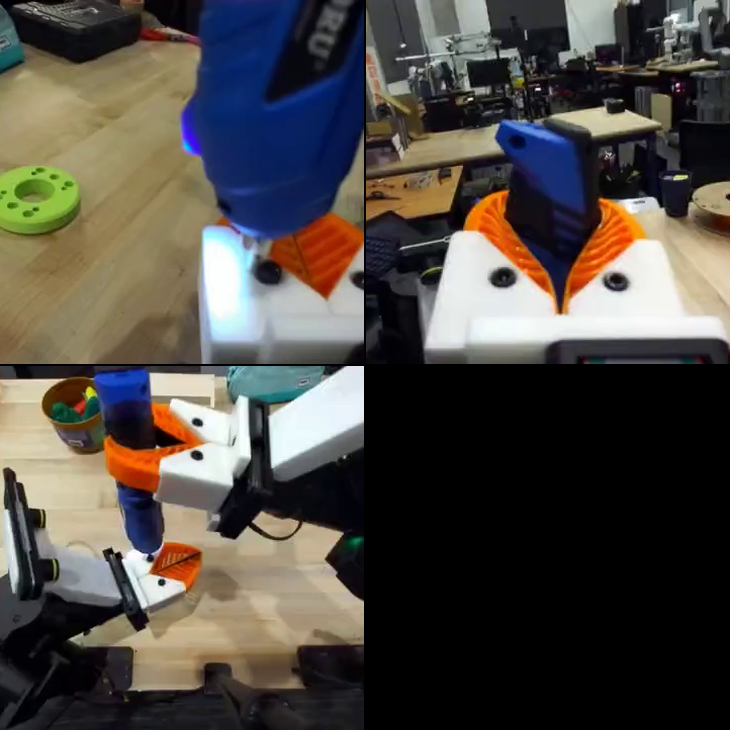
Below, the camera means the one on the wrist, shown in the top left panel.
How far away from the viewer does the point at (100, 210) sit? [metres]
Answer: I'd estimate 0.398 metres.
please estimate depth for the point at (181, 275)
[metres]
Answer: About 0.347 metres from the camera.
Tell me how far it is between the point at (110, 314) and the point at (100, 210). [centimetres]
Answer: That's roughly 12.7 centimetres.
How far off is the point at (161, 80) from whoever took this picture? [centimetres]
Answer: About 70.5 centimetres.
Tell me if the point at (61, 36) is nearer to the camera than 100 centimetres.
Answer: Yes
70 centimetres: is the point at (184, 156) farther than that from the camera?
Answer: No
